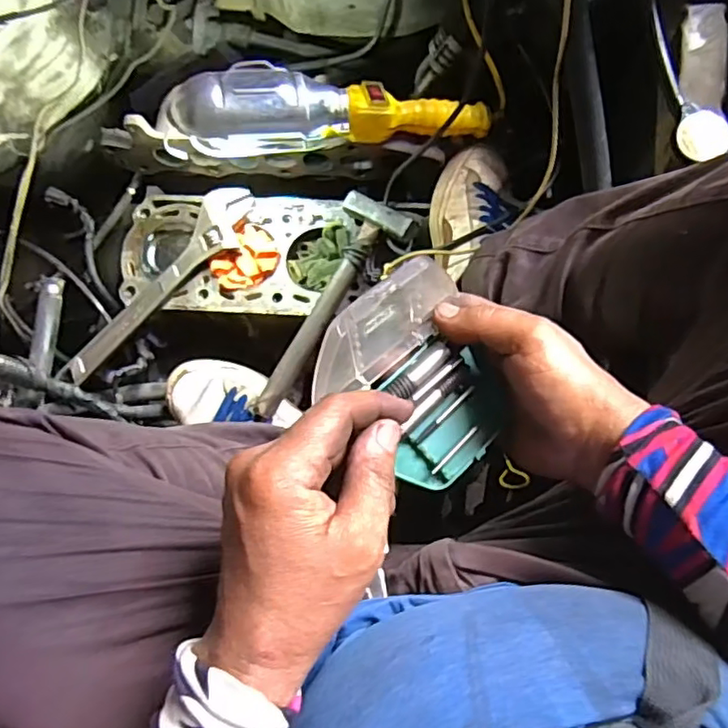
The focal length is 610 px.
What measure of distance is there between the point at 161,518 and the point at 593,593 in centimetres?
23.7

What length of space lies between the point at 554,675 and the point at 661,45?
492 mm

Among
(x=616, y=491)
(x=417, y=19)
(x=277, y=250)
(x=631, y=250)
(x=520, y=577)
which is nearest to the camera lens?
(x=616, y=491)

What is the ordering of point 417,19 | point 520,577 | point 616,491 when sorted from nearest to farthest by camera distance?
point 616,491
point 520,577
point 417,19

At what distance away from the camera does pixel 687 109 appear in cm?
46.9

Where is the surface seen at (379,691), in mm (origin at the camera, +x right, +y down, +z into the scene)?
(7, 138, 260)

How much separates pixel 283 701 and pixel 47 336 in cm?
57.0

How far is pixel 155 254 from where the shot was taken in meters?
0.728

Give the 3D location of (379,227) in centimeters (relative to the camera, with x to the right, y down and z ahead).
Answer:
(1.8, -14.8, 66.2)

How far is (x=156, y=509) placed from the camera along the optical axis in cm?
36.3

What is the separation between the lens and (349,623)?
34.7 centimetres

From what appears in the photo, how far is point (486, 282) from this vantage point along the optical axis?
51.7cm

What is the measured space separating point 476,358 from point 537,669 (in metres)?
0.173

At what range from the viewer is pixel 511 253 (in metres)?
0.505

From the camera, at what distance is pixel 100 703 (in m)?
0.321

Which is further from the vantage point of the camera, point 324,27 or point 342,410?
point 324,27

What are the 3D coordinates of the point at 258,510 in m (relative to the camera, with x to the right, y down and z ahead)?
(-0.043, 0.060, 0.259)

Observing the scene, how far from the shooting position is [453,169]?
2.148 feet

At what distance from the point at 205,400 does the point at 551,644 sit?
511 millimetres

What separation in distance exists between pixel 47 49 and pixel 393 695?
79.2 cm

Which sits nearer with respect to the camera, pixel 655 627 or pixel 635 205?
pixel 655 627

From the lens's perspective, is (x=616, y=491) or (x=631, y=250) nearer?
(x=616, y=491)

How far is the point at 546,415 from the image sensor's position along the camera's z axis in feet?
1.021
